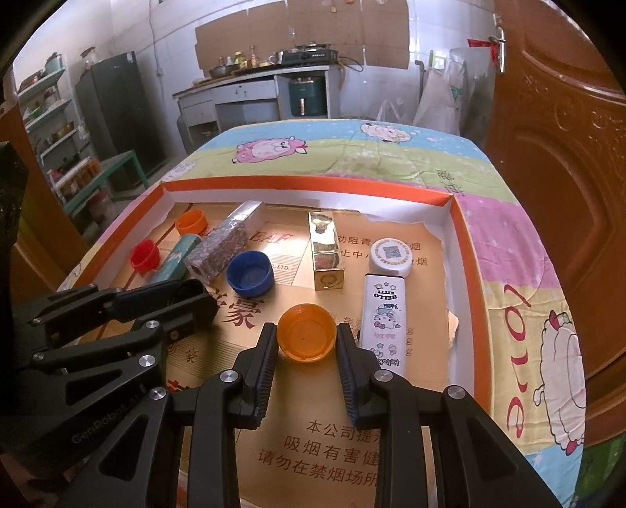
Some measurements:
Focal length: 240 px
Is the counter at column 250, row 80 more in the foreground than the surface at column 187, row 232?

Nope

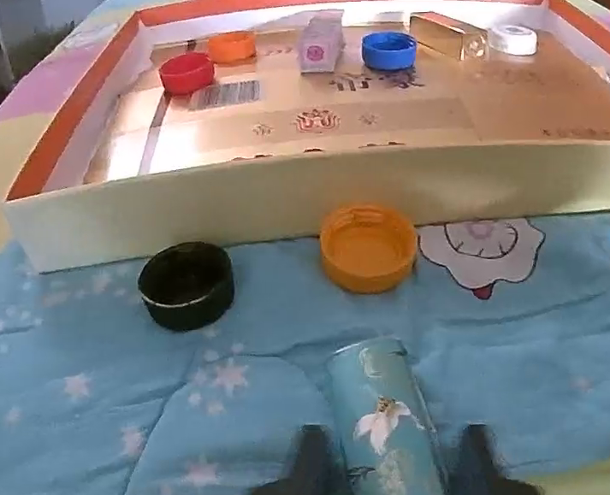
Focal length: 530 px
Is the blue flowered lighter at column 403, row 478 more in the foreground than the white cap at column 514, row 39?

Yep

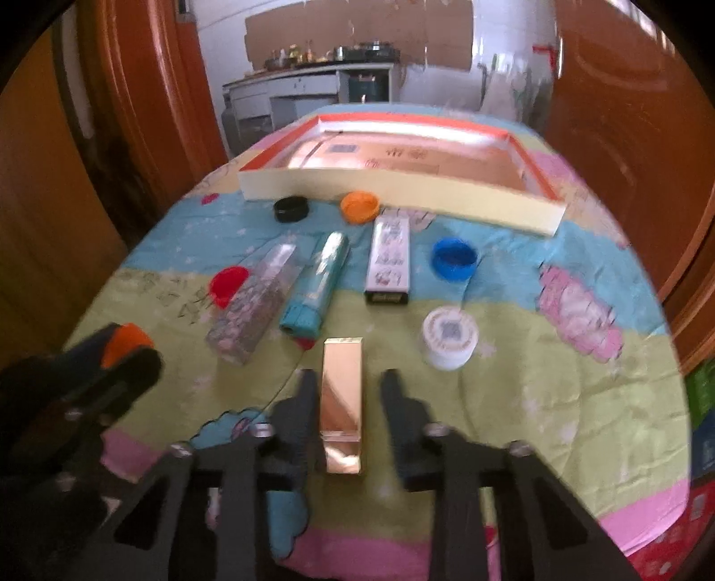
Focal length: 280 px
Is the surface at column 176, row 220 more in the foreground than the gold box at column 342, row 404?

Nope

